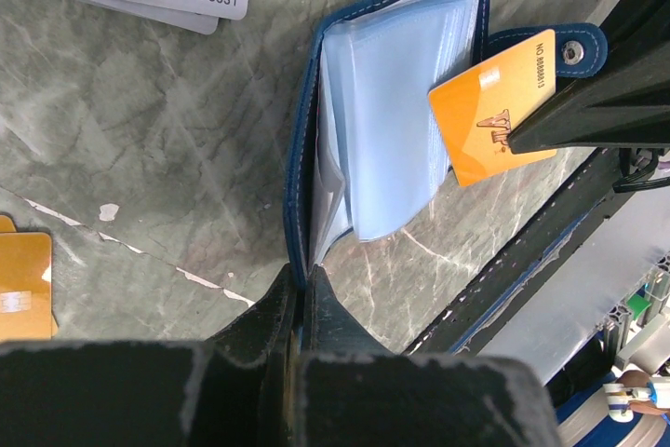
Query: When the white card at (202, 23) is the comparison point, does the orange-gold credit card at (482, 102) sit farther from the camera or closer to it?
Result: farther
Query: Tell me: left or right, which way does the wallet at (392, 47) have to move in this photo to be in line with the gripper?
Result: left
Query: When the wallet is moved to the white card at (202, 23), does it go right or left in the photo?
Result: left
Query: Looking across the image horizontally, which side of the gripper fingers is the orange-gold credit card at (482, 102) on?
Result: right
